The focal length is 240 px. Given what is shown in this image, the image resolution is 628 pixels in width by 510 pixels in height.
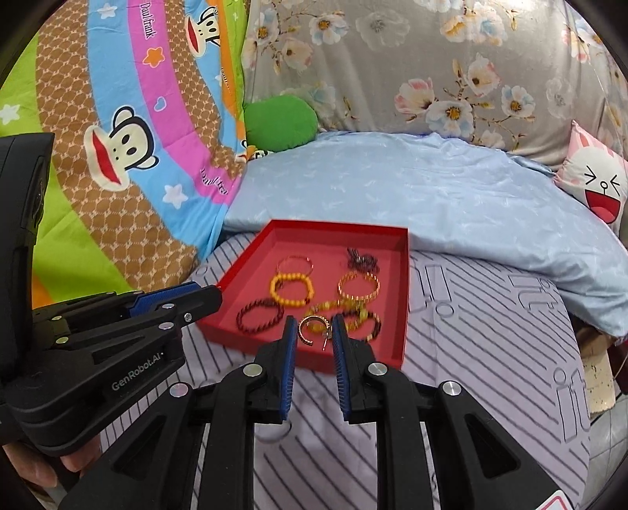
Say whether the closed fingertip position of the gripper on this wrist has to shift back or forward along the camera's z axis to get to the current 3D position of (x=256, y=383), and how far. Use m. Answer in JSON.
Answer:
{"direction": "back", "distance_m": 0.058}

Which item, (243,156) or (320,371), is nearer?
(320,371)

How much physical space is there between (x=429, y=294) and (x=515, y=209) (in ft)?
1.217

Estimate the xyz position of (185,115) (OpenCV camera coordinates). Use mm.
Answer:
(-352, -405, 501)

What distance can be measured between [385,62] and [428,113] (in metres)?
0.290

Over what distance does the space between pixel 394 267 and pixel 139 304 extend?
337 millimetres

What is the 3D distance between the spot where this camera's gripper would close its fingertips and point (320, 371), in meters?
0.138

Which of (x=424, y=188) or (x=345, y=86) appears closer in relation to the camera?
(x=424, y=188)

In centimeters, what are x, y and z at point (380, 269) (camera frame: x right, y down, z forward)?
(10.0, 0.8, 36.5)

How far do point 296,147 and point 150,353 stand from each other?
3.325 feet

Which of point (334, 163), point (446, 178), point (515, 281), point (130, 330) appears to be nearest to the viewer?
point (130, 330)

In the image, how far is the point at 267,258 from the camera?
42.0cm

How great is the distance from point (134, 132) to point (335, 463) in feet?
2.242

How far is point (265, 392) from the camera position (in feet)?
0.230

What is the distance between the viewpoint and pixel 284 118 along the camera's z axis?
35.04 inches

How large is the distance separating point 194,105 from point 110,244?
0.459 metres

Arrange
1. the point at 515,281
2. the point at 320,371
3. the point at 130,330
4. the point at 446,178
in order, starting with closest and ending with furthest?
the point at 130,330, the point at 320,371, the point at 515,281, the point at 446,178

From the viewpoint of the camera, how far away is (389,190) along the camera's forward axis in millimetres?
508

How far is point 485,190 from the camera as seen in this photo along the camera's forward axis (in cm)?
49.8

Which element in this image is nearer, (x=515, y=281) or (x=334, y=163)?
(x=515, y=281)

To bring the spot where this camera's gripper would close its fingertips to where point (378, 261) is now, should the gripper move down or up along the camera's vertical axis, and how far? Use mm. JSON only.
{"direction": "up", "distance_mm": 41}

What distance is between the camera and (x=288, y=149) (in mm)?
925

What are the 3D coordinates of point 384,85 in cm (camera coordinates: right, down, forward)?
(29.1, -75.1, 79.1)

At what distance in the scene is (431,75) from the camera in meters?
0.676

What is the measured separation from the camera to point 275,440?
0.616 feet

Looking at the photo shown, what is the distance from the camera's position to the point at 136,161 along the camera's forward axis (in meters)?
0.392

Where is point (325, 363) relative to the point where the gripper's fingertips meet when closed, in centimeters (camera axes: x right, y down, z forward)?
(0.9, 6.0, 9.5)
